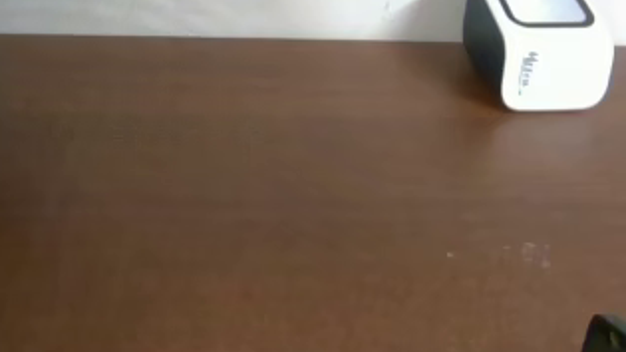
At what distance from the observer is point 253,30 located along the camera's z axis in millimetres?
618

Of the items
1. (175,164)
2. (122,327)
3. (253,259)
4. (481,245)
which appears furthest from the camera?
(175,164)

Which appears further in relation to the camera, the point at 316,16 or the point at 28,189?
the point at 316,16

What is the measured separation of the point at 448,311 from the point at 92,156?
0.251m

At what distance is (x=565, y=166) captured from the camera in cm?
46.8

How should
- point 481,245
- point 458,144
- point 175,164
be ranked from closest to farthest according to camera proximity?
1. point 481,245
2. point 175,164
3. point 458,144

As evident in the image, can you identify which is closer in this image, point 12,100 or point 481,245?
point 481,245

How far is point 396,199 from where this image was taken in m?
0.419

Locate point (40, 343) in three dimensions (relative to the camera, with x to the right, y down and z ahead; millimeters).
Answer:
(-128, 78, 301)

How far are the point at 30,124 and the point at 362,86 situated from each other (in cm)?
26.7

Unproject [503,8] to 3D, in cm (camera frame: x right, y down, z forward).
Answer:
(15.1, -13.4, 51.7)

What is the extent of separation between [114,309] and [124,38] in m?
0.348

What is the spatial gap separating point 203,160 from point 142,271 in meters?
0.112

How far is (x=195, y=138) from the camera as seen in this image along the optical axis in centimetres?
46.2

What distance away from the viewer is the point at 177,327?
31.8 cm

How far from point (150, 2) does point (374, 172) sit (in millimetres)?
295

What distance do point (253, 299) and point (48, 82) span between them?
0.964 feet

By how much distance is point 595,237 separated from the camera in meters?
0.402

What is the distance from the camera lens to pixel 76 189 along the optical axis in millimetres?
399

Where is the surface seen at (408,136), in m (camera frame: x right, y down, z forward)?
(0.070, -0.030, 0.487)

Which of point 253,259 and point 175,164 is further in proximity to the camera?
point 175,164

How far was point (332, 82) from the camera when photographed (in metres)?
0.551

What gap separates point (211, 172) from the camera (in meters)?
0.428
